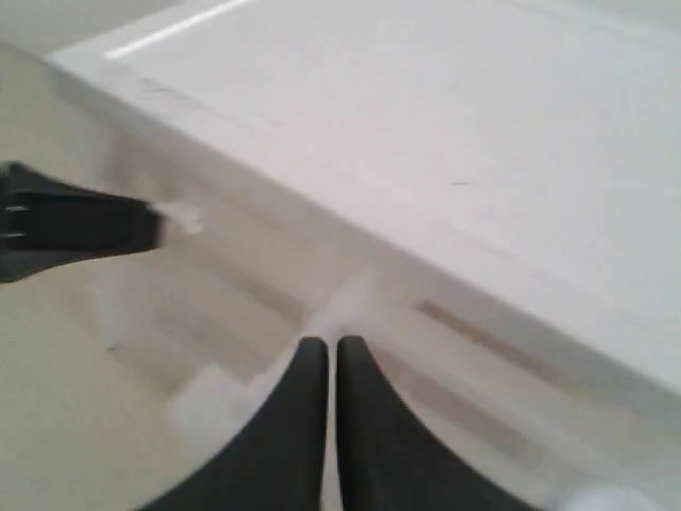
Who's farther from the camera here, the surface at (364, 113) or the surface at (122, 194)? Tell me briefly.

The surface at (122, 194) is further.

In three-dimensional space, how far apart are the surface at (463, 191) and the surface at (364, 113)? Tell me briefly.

Roughly 65 mm in a straight line.

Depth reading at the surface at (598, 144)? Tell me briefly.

Maybe 239 mm.

